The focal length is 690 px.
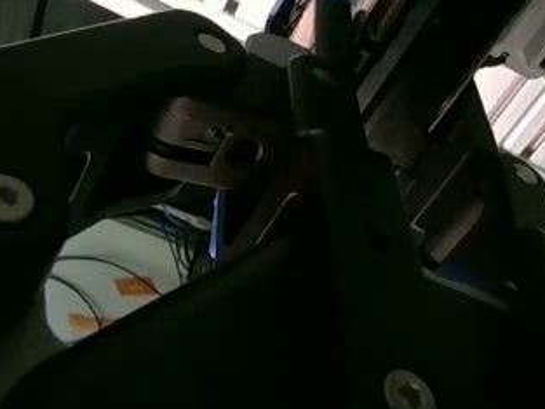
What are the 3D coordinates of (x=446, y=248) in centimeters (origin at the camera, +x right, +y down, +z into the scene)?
(3.2, 0.8, 12.5)

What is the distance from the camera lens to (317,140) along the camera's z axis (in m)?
0.098

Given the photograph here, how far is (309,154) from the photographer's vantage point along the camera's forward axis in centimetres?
9.8

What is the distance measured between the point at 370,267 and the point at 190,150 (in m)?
0.041

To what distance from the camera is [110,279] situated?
5.189 feet

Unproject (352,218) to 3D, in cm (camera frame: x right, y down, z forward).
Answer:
(1.0, 0.2, 8.7)

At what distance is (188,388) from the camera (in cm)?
6.9

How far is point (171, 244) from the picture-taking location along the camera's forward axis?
1.491m

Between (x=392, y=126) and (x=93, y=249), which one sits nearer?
(x=392, y=126)

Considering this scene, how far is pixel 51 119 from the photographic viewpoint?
8.5cm

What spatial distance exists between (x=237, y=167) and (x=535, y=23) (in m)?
0.366

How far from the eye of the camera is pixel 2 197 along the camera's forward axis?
7.4 cm

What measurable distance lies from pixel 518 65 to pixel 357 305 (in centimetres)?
40.5

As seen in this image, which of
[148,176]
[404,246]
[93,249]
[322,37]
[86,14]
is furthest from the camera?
[93,249]

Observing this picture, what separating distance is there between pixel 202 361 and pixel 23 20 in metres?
1.468

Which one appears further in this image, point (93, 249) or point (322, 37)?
point (93, 249)

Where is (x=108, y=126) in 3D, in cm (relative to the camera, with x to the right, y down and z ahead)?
(-2.3, -1.1, 9.8)

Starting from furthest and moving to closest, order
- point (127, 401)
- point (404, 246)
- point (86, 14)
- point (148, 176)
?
point (86, 14) → point (148, 176) → point (404, 246) → point (127, 401)

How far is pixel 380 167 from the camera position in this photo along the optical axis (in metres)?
0.099

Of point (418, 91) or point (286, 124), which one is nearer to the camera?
point (286, 124)

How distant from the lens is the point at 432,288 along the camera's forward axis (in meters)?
0.088

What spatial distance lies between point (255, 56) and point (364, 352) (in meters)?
0.064

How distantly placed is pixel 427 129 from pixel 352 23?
0.090ft
